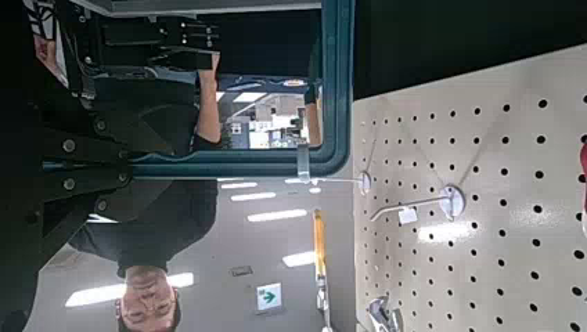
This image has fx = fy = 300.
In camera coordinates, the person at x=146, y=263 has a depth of 1130 mm.
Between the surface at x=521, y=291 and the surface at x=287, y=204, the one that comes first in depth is the surface at x=521, y=291.
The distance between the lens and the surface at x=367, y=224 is 491 mm.
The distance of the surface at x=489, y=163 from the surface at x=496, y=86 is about 72 mm.
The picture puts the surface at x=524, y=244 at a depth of 260 mm.
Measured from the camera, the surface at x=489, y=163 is 285 mm away.
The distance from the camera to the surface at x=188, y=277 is 3183 mm.
